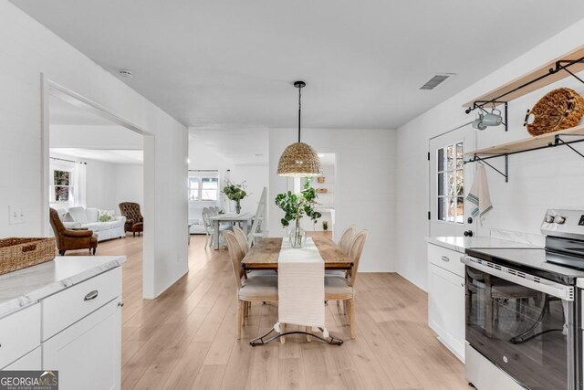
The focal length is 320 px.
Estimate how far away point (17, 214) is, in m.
1.917
